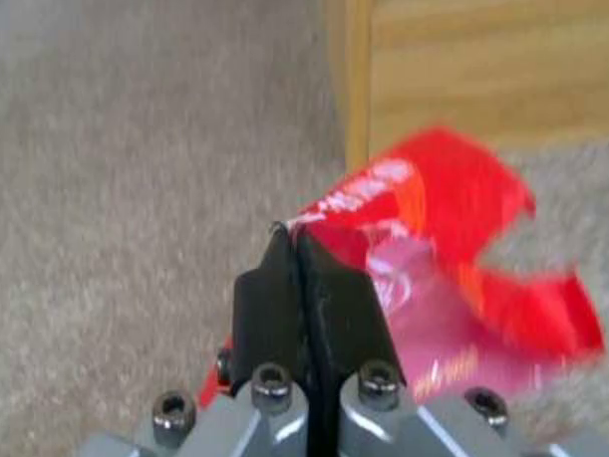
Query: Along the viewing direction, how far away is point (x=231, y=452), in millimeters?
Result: Roughly 70 mm
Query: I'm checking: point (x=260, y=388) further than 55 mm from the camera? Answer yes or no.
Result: Yes
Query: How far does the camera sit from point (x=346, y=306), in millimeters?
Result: Roughly 111 mm
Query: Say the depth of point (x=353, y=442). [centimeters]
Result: Roughly 8.8 cm
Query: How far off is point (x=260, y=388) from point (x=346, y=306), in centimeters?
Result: Roughly 3.2 cm
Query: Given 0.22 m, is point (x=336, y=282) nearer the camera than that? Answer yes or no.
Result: Yes
